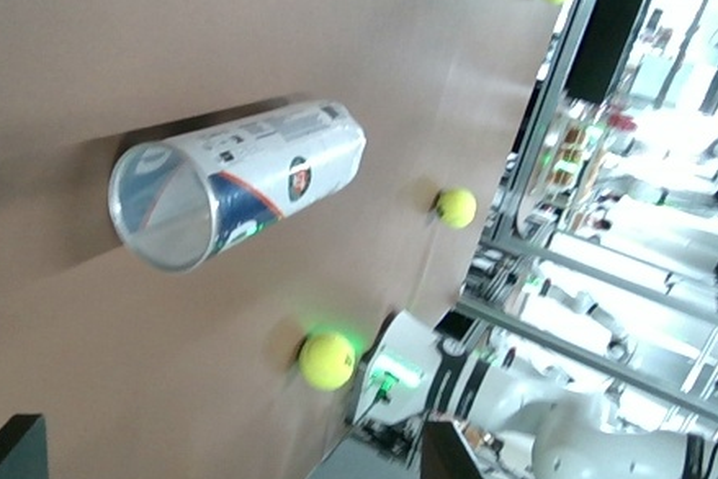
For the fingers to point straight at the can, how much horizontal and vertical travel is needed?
0.035 meters to the left, 0.058 meters up
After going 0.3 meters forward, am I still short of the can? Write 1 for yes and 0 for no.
0
